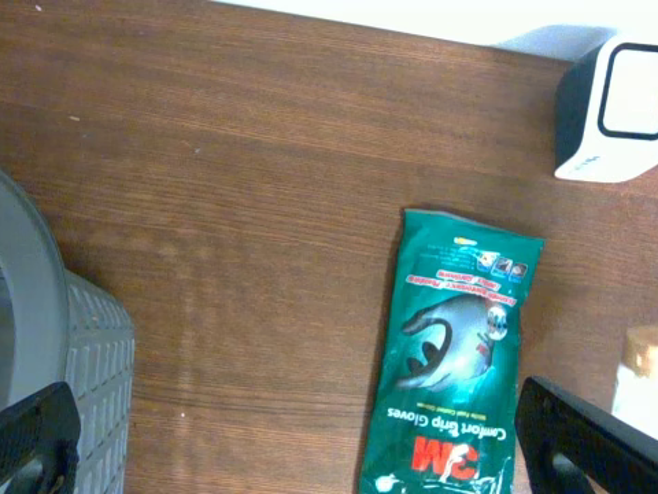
Q: Depth of point 89,240 from the viewer, in mm?
A: Its depth is about 416 mm.
Q: What depth does the camera see point 610,292 at, in mm?
A: It's about 487 mm away.
Q: Which is nearer to the camera, would you say: point 40,459 or point 439,427?
A: Pretty sure it's point 40,459.
Q: From this vantage point, how far off is point 276,358, in mm?
A: It's roughly 425 mm from the lens.
Q: Point 512,47 to point 76,99, how far, in mm?
A: Roughly 473 mm in a straight line.
Q: From the camera, how far is point 512,47, in mm?
A: Looks like 508 mm.
Q: What's the z-distance of point 76,99 from the camera, in mm?
A: The camera is 436 mm from point 76,99.
